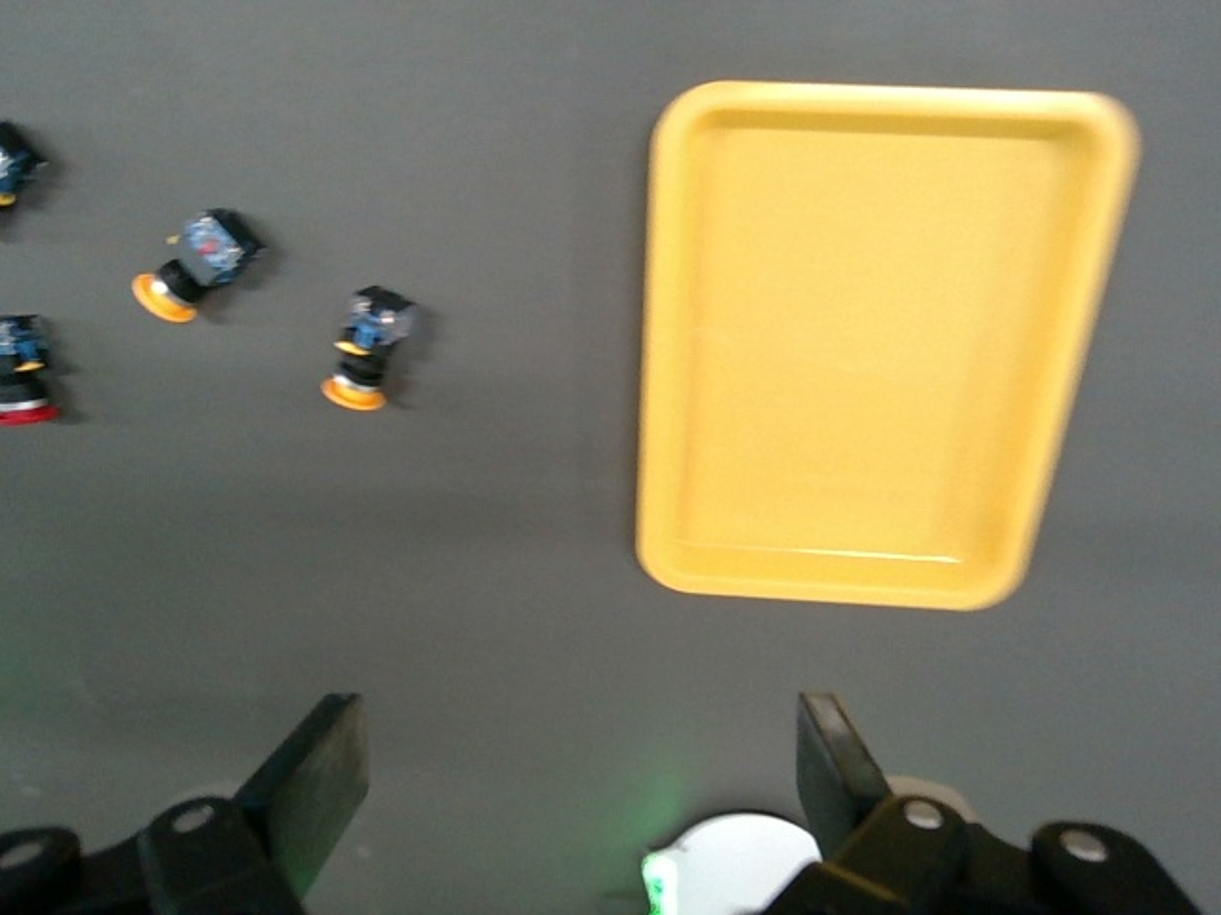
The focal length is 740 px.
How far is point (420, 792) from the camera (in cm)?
68.1
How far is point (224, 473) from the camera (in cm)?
56.9
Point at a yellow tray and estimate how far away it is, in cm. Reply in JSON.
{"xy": [880, 258], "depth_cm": 46.3}
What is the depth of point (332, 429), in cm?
54.7
